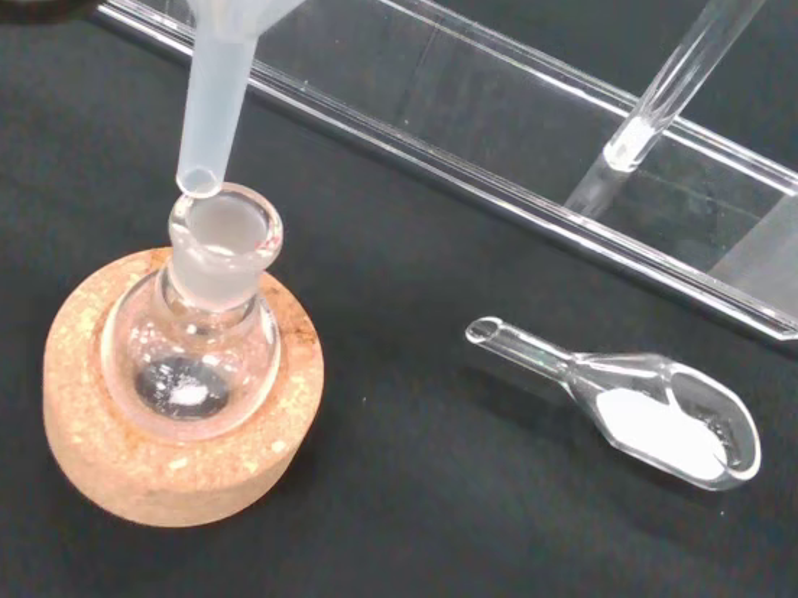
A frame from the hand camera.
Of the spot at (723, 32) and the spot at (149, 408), the spot at (149, 408) is lower.
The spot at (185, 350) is 0.05 m above the table.
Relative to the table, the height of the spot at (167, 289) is 0.07 m.
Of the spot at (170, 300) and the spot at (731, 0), the spot at (170, 300) is lower.
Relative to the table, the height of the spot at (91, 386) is 0.03 m.
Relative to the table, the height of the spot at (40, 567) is 0.00 m.
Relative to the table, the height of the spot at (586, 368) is 0.02 m.
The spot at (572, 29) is 0.00 m above the table.
